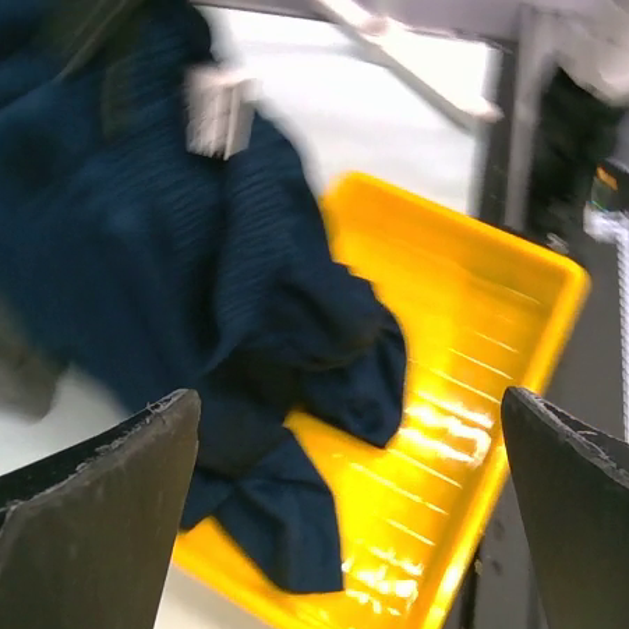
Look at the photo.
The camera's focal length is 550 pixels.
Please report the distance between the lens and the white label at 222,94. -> roughly 214mm
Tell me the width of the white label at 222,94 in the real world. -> roughly 26mm
